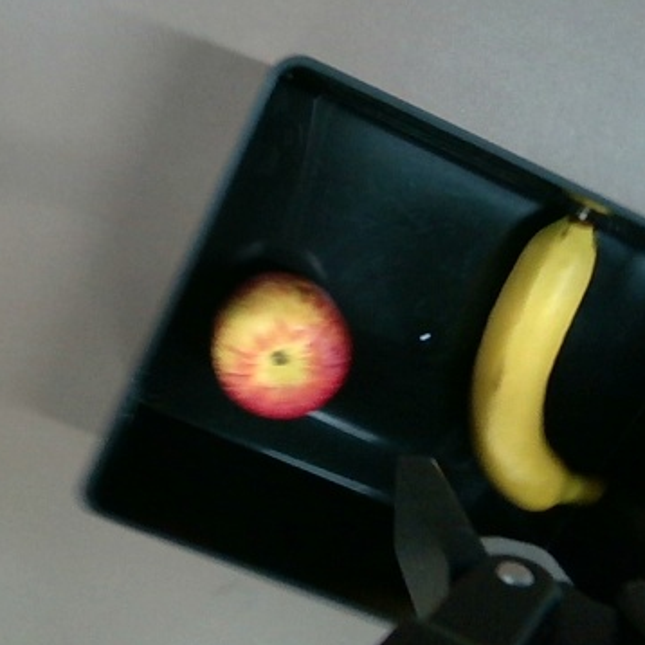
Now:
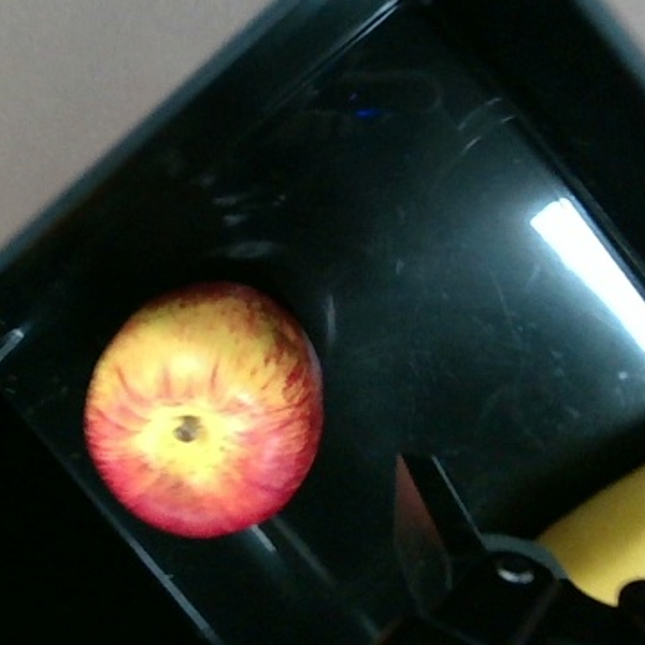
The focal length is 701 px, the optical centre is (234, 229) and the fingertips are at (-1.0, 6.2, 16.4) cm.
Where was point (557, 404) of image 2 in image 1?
[459, 250]
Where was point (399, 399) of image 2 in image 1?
[378, 289]
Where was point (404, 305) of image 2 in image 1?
[354, 239]
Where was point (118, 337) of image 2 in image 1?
[215, 333]
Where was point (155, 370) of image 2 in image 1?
[249, 336]
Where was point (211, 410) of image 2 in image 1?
[287, 341]
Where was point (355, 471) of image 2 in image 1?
[376, 340]
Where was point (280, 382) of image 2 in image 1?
[314, 311]
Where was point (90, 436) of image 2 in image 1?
[228, 389]
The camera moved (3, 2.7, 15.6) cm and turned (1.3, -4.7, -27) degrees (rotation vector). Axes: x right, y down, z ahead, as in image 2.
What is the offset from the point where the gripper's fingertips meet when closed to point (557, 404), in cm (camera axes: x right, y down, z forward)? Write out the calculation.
In image 1: (459, 250)
Lens distortion: small
Without the rotation = (459, 250) rotated by (-1.3, 4.7, 27) degrees = (484, 383)
Disparity in x = 484 - 557 = -73 px
Pixels from centre = 484 - 234 = 250 px
Depth = (focal length · move right - pixels from centre · move ahead) / disparity = (701 · 3 - 250 · 15.6) / (-73) = (2103 - 3900) / (-73) = -1797 / (-73) = 24.6 cm
Right of the camera = (x - centre x) · depth / focal length = (557 - 234) · 24.6 / 701 = 11.3 cm
Down from the camera = (y - centre y) · depth / focal length = (404 - 229) · 24.6 / 701 = 6.1 cm
From the fingertips = (right, down, depth) - fingertips = (11.3, 6.1, 24.6) - (-1.0, 6.2, 16.4) = (12.3, -0.1, 8.2) cm
If I closed now, would that point be between the fingertips? no
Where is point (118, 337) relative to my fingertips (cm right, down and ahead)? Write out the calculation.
In image 1: (215, 333)
Lens distortion: small
Without the rotation = (215, 333) rotated by (-1.3, 4.7, 27) degrees = (222, 342)
Disparity in x = 222 - 118 = 104 px
Pixels from centre = 222 - 234 = -12 px
Depth = (focal length · move right - pixels from centre · move ahead) / disparity = (701 · 3 - (-12) · 15.6) / 104 = (2103 - (-187.2)) / 104 = 2290.2 / 104 = 22.0 cm
Right of the camera = (x - centre x) · depth / focal length = (118 - 234) · 22.0 / 701 = -3.6 cm
Down from the camera = (y - centre y) · depth / focal length = (337 - 229) · 22.0 / 701 = 3.4 cm
From the fingertips = (right, down, depth) - fingertips = (-3.6, 3.4, 22.0) - (-1.0, 6.2, 16.4) = (-2.6, -2.8, 5.6) cm
If I closed now, would that point be between the fingertips? no
